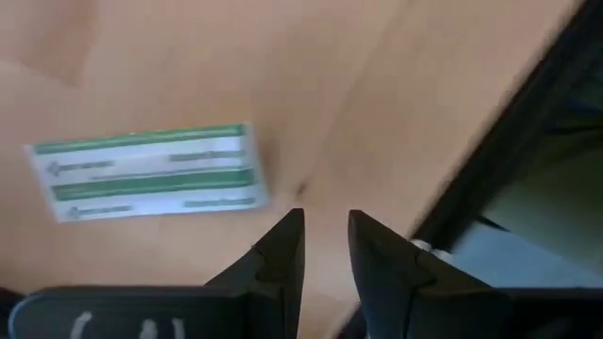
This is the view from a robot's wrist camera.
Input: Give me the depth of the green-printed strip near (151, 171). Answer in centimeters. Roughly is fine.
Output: about 12 centimeters
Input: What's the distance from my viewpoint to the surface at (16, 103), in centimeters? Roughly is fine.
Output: about 11 centimeters
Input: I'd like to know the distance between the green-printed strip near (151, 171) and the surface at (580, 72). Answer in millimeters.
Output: about 159 millimeters
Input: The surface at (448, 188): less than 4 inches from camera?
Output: no
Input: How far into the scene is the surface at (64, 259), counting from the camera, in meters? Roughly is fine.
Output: about 0.14 meters
